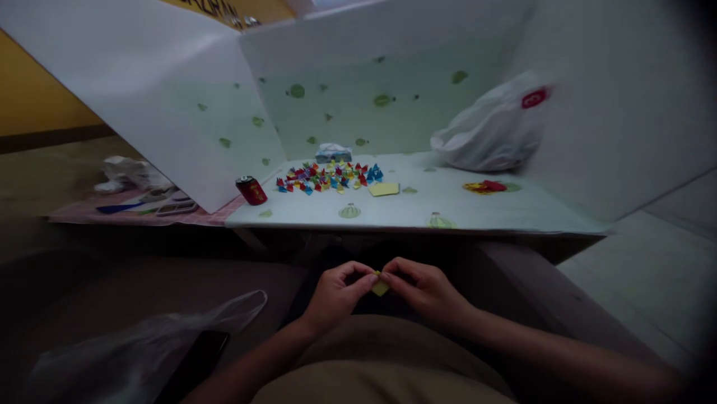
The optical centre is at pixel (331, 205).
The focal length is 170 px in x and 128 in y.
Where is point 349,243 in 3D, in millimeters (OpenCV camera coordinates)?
(118, 324, 1115)

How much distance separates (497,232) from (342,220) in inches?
13.16

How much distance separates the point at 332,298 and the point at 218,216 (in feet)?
1.67

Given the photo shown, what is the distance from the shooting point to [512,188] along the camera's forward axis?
480 millimetres

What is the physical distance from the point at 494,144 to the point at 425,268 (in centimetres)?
59.8

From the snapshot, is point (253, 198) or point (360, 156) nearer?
point (253, 198)

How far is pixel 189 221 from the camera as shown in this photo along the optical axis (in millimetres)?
554

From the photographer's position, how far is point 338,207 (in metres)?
0.51

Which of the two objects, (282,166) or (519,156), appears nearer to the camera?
(519,156)

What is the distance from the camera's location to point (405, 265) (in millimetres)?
235

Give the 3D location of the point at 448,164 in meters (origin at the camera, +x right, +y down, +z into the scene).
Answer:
(0.431, -0.203, 0.643)

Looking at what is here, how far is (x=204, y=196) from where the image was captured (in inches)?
21.98

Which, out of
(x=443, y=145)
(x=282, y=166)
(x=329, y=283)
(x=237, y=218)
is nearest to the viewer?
(x=329, y=283)

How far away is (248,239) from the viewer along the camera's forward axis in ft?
2.43

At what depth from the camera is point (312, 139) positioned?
2.867 feet

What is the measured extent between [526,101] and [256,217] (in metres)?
0.88

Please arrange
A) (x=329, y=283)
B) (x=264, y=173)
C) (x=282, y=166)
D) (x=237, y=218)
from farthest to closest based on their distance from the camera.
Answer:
(x=282, y=166)
(x=264, y=173)
(x=237, y=218)
(x=329, y=283)

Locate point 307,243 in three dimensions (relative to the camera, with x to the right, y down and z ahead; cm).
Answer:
(-17.2, 35.0, 123.6)

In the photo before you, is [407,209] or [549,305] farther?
[407,209]

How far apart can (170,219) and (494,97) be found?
1155 millimetres

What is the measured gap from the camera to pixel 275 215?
0.52 meters

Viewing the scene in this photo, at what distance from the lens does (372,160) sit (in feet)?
2.58

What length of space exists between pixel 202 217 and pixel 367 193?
0.54 meters
